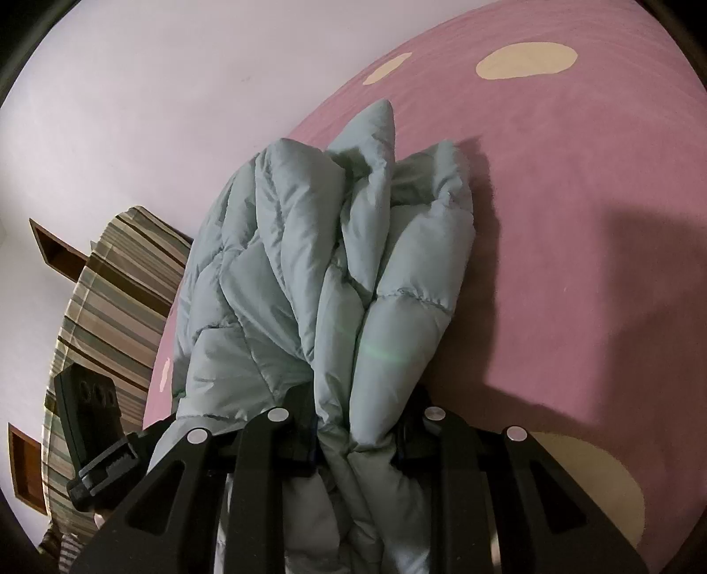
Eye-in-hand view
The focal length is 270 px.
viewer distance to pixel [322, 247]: 0.104 m
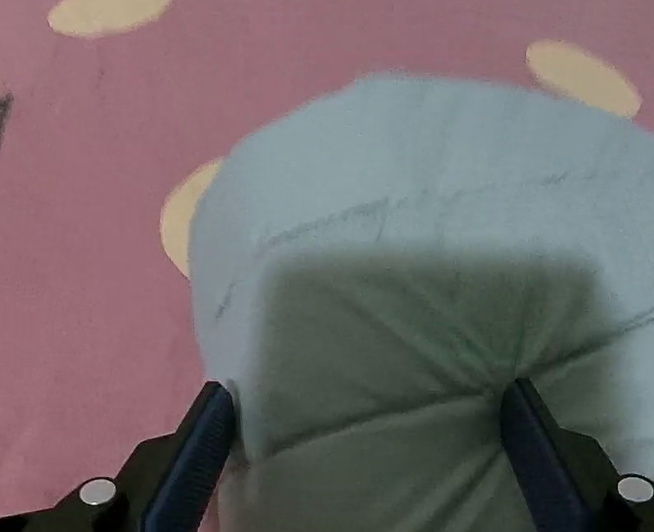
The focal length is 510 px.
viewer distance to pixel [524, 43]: 0.379 m
